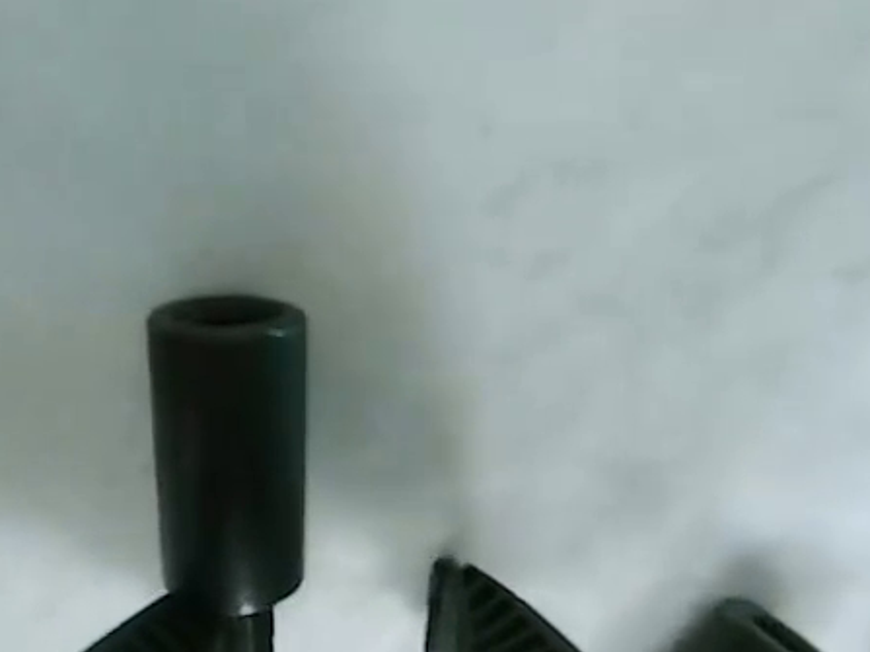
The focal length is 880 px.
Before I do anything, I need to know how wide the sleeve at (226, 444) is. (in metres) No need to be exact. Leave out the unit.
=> 0.02
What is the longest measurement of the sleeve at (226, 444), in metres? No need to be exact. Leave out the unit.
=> 0.04
